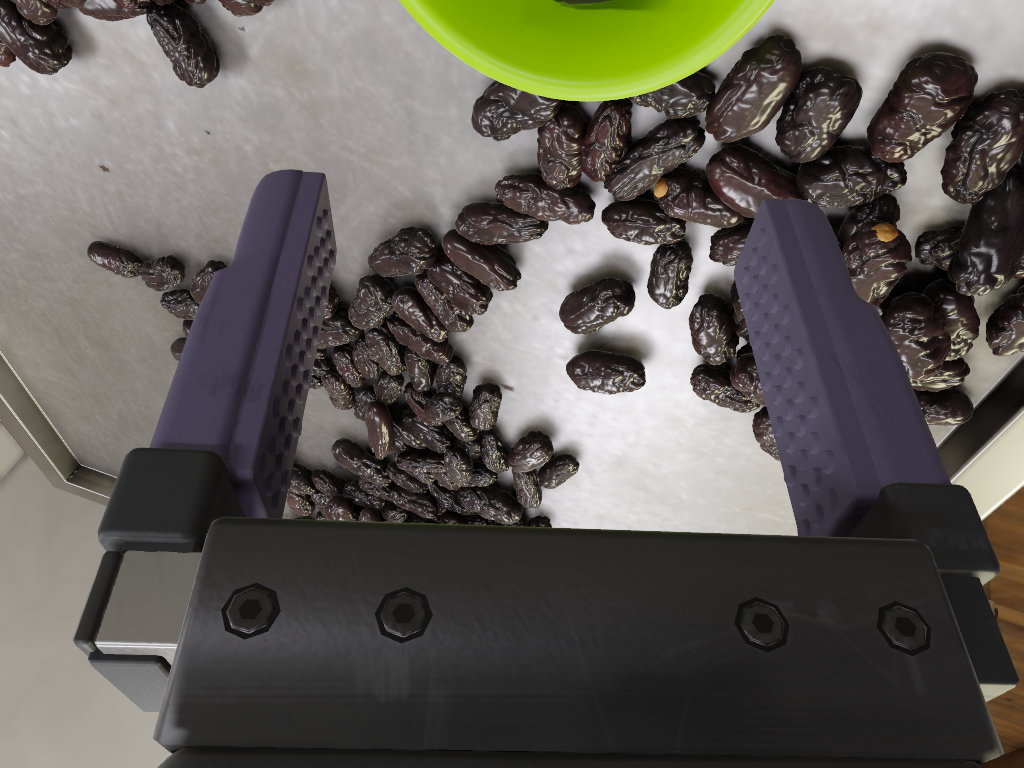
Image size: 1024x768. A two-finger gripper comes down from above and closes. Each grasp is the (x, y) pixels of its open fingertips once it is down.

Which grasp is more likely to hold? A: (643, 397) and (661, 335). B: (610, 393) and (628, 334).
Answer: B

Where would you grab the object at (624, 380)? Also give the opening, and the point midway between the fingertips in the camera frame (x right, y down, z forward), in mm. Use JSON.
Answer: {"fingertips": [[554, 356], [662, 367]], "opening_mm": 62, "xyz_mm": [53, -12, 425]}

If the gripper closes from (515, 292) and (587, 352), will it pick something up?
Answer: No

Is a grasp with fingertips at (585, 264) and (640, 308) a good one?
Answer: Yes

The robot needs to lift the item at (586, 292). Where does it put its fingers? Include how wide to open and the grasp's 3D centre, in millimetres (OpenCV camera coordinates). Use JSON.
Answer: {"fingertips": [[567, 268], [627, 323]], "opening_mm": 44, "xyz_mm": [44, -44, 390]}

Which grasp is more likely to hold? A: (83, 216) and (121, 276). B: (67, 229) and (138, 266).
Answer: A

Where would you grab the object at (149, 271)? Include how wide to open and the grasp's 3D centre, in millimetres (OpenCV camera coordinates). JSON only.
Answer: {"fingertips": [[92, 220], [127, 279]], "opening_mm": 50, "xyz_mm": [-264, -87, 503]}

